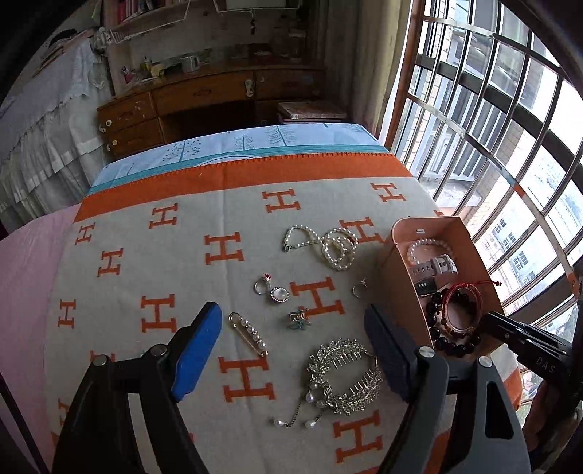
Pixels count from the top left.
**Not the pixel distance, the real one: how far is the small blue-green earring at x=298, y=317 from the silver hair comb at x=342, y=375?**
Looks like 7.0 cm.

**The pink tray at x=396, y=269 — depth?**
About 20.8 cm.

**What's the depth to the orange-and-grey H-patterned blanket at x=183, y=263?**
Roughly 24.3 cm from the viewpoint.

**Estimate how far from the lens the silver hair comb at x=342, y=375 is.**
That's 17.8 cm.

**How distant is the pearl pin at x=249, y=333 from the pink tray at x=396, y=269?**
Approximately 15.7 cm.

**From the camera's point of view, is the surface at x=122, y=343 more than 40 cm away?**
No

**Range to the pearl pin at x=249, y=333?**
It's roughly 19.6 cm from the lens.

**is the small blue-green earring at x=298, y=317 more distant from the lens than the surface at x=132, y=175**
No

